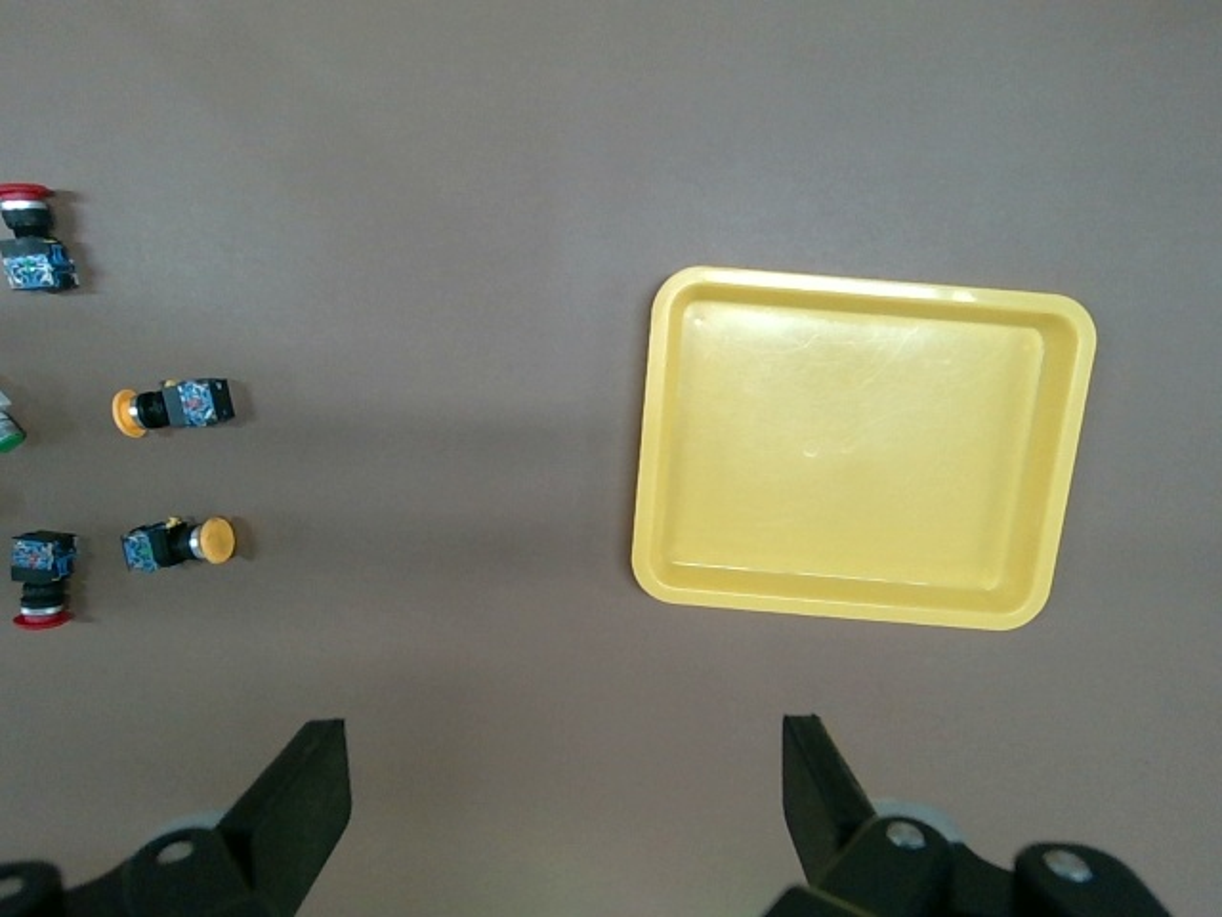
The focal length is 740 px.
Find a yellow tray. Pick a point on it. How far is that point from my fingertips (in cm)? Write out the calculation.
Where the fingertips would meet: at (566, 730), depth ≈ 16.4 cm
Yellow tray: at (860, 444), depth ≈ 59.3 cm
Ahead = object depth - fingertip depth = 59.3 - 16.4 = 42.9 cm
Right of the fingertips ≈ 20.7 cm
Down from the fingertips ≈ -7.4 cm
Total distance = sqrt(ahead^2 + right^2 + down^2) = sqrt(42.9^2 + 20.7^2 + (-7.4)^2) = 48.2 cm
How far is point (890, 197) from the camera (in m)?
0.56
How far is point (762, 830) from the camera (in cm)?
65.5
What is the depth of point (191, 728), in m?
0.66
